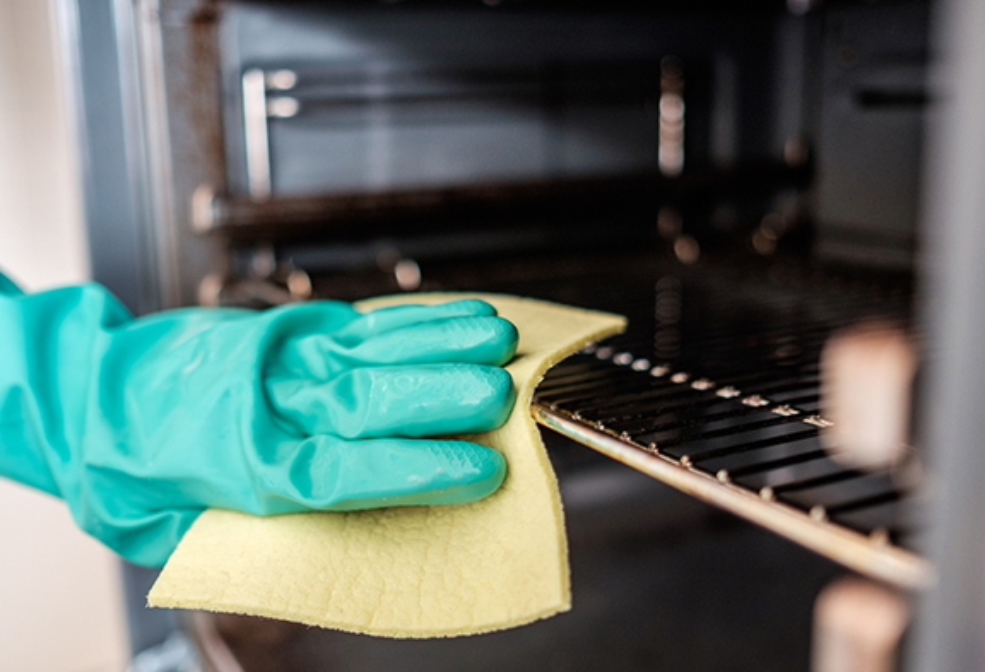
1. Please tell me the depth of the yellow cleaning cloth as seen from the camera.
Approximately 0.482 m.
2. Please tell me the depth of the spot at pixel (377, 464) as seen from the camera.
Approximately 0.472 m.
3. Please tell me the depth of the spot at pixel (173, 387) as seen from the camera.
Approximately 0.554 m.
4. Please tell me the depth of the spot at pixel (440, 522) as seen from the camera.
Approximately 0.485 m.
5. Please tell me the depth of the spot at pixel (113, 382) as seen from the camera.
Approximately 0.580 m.
